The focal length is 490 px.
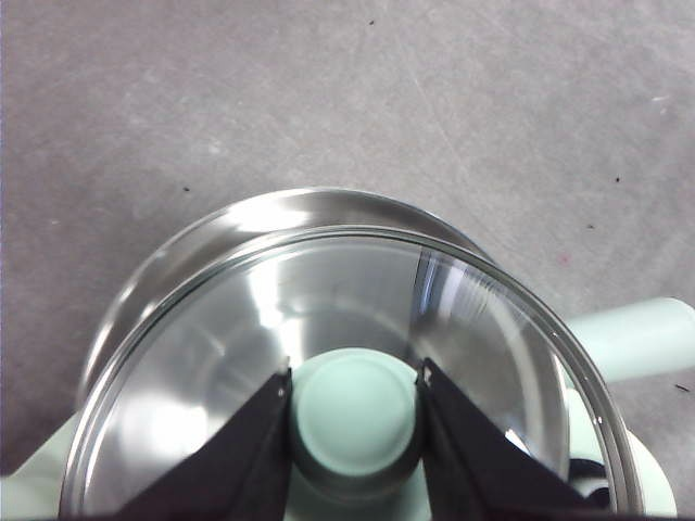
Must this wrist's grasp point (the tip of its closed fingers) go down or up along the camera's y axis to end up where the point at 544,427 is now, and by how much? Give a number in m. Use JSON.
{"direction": "down", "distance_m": 0.027}

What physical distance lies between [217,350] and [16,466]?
18.9 cm

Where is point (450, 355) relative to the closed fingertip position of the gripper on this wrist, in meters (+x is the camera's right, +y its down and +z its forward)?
(0.034, 0.005, 0.059)

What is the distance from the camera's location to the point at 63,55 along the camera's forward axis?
0.39 meters

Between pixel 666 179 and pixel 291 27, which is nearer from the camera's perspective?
pixel 666 179

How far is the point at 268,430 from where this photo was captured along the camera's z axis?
3.57 inches

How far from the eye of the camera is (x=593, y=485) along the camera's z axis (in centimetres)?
19.3

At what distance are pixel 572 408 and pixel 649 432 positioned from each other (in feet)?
0.62

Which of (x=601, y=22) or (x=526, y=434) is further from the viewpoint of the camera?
(x=601, y=22)

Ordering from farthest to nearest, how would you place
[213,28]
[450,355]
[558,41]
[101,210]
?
[558,41] > [213,28] > [101,210] > [450,355]

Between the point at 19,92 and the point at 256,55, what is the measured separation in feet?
0.59

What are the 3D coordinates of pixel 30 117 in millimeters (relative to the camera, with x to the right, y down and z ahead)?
(-238, -105, 363)

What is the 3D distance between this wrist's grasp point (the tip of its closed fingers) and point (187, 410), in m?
0.07

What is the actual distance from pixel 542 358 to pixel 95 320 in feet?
0.86

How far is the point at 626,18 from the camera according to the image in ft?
1.56

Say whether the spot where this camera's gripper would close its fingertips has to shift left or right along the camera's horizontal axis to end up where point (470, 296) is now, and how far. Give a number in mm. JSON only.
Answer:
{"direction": "right", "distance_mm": 42}

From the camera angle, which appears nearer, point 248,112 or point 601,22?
point 248,112

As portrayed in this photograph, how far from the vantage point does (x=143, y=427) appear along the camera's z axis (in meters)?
0.16

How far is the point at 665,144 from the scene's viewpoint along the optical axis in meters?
0.41

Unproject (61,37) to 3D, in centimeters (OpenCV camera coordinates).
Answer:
(-23.7, -18.1, 39.9)

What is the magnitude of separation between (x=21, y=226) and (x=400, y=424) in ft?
1.07

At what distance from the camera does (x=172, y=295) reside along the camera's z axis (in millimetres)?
164

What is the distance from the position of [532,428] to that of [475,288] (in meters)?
0.05

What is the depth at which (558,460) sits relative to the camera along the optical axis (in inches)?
6.32

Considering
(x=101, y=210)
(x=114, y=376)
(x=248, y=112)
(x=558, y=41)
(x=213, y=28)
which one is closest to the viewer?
(x=114, y=376)

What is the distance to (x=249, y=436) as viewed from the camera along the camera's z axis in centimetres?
8.7

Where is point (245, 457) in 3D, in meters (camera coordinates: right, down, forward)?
(-0.018, 0.032, 0.082)
